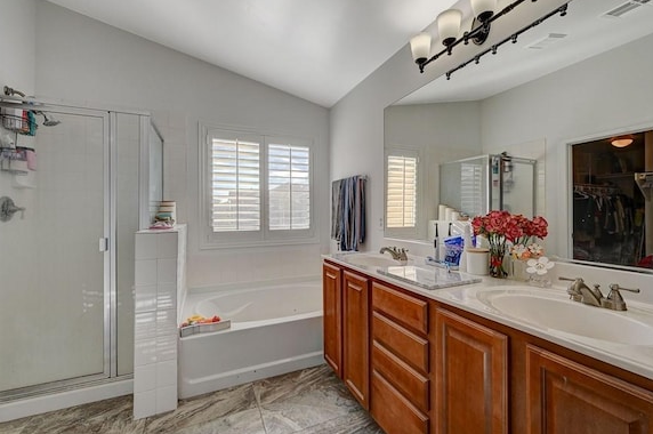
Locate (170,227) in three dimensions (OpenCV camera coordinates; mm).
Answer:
(-1139, 78, 2233)

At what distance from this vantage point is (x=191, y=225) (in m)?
3.02

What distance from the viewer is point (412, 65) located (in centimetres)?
212

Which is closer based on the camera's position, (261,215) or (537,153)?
(537,153)

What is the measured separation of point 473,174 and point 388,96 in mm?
1056

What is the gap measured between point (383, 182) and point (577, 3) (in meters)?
1.53

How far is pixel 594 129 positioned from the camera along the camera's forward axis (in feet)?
3.79

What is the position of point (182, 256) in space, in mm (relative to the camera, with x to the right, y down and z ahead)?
(-1221, 333, 2582)

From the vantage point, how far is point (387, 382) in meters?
1.52

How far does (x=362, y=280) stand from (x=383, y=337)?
1.07 ft

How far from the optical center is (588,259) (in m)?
1.20

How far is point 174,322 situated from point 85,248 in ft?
3.13

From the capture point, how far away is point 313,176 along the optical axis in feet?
11.5

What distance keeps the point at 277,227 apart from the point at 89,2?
248 centimetres

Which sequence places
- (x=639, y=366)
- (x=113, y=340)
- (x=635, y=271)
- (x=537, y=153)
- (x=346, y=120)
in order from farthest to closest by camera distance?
(x=346, y=120)
(x=113, y=340)
(x=537, y=153)
(x=635, y=271)
(x=639, y=366)

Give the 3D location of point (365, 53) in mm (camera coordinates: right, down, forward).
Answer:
(320, -1313, 2349)

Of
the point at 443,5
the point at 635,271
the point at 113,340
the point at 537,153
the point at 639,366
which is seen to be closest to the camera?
the point at 639,366

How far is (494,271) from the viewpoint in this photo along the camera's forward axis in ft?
4.85

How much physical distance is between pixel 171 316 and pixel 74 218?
1104mm

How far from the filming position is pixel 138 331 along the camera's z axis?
194cm

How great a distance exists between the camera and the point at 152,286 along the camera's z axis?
1.96 meters

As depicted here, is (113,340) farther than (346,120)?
No

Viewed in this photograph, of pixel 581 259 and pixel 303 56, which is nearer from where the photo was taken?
pixel 581 259
